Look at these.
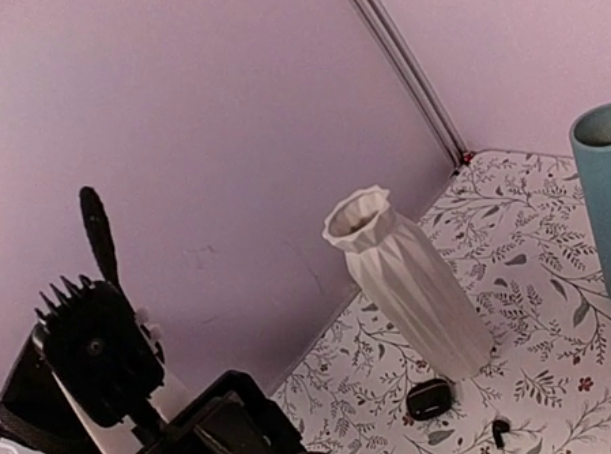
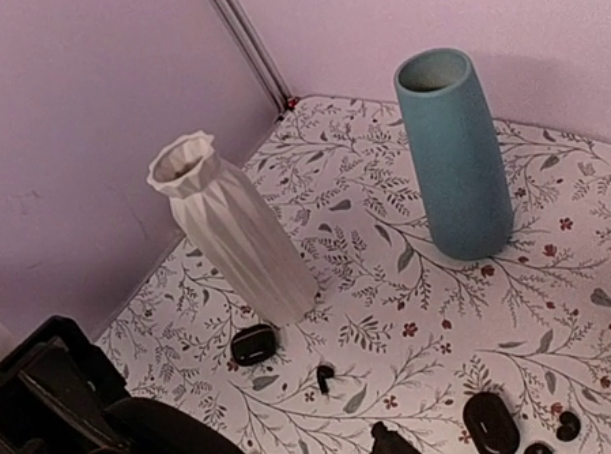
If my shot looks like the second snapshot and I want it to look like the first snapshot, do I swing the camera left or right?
left
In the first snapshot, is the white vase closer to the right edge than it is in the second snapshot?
yes
